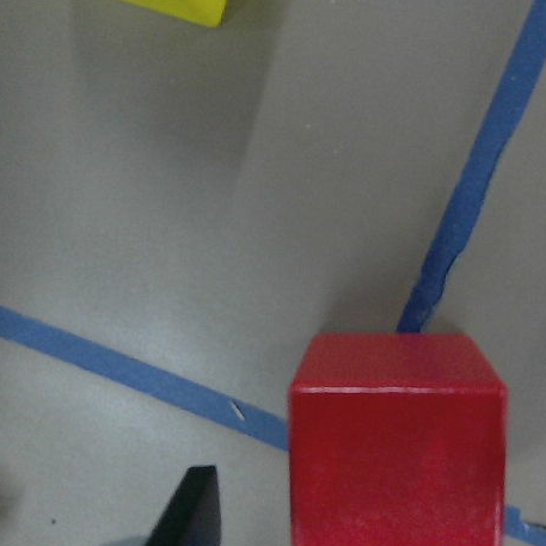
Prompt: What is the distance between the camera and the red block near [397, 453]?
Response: 0.122m

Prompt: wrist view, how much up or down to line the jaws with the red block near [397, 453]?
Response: 0.023m up

